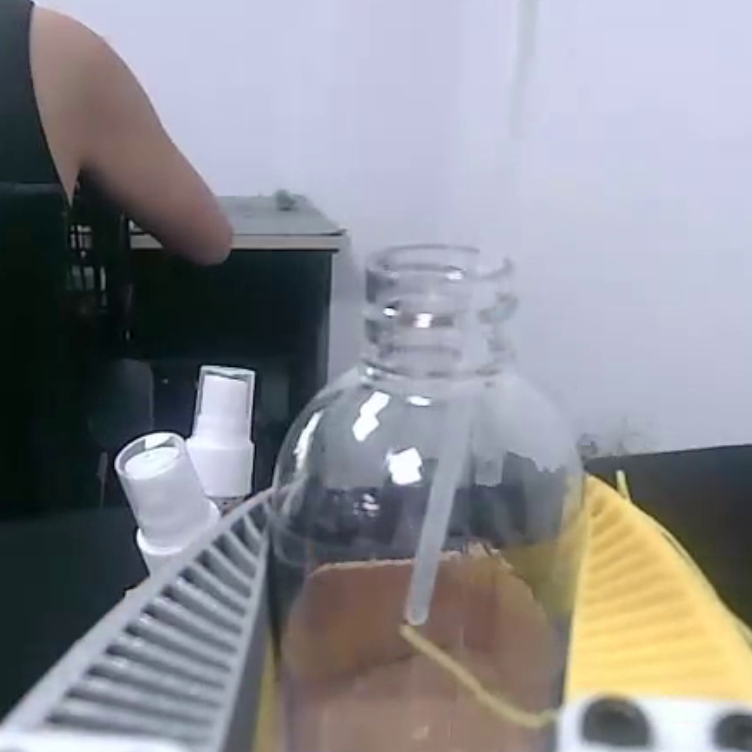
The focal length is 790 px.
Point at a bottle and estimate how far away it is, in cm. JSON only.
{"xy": [428, 525], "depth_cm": 9.5}
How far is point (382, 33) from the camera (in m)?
1.668
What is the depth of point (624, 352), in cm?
114.7
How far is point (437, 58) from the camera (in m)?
1.656
